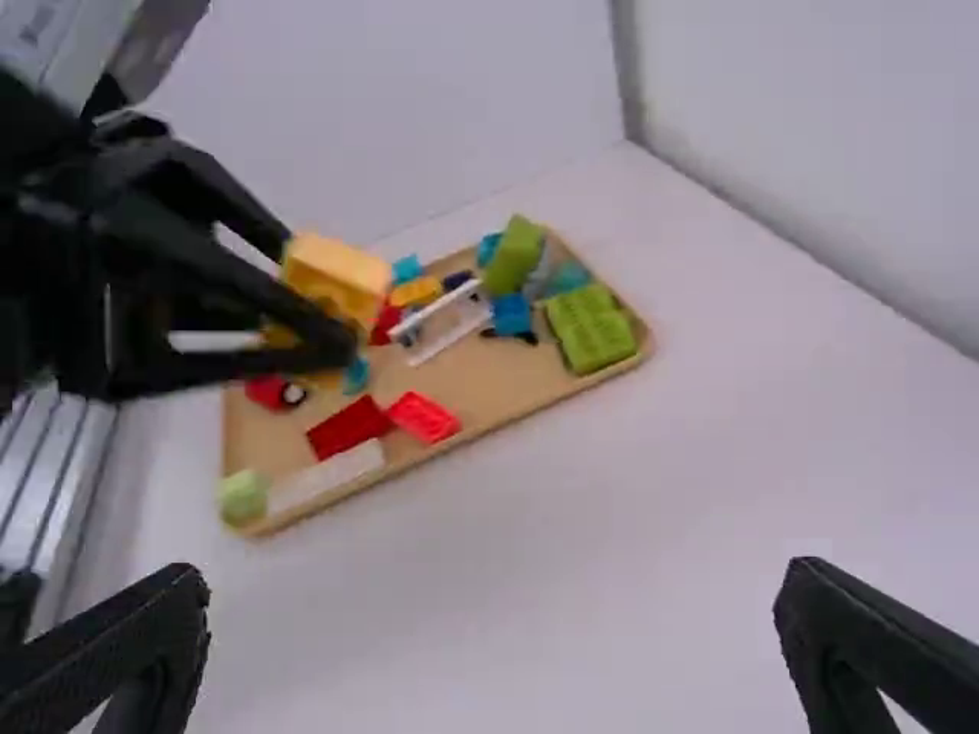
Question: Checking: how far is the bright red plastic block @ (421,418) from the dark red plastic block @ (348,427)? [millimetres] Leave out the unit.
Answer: 61

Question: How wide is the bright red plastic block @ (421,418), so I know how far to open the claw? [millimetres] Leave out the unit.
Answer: 36

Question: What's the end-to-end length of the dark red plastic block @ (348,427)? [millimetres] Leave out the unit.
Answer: 64

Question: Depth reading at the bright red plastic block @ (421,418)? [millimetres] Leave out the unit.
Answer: 491

